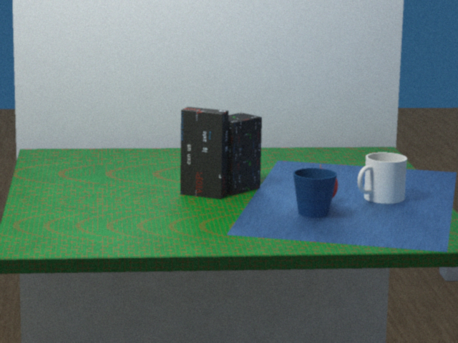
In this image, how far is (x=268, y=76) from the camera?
10.391 feet

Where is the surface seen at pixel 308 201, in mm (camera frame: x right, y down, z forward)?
(162, 60, 2580)

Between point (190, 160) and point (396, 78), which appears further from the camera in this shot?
point (396, 78)

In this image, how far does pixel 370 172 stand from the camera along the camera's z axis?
270.6cm

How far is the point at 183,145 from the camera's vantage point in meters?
2.71

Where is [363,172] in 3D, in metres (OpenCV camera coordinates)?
(0.282, 0.002, 2.682)

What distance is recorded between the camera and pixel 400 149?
6361 mm

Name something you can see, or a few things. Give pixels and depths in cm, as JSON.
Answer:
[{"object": "mug", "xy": [383, 178], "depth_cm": 269.1}]

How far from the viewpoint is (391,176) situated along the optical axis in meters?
2.69

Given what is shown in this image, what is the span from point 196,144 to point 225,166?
77mm

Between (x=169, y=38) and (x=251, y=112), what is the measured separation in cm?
27.7

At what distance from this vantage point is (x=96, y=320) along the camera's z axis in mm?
3285

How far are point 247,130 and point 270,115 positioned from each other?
0.46 metres

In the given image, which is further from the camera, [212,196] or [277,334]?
[277,334]

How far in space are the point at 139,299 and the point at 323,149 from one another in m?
0.61

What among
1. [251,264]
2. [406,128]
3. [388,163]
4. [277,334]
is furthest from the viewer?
[406,128]

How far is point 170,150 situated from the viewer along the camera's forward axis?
3.13 m

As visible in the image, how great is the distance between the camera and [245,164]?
9.027 feet
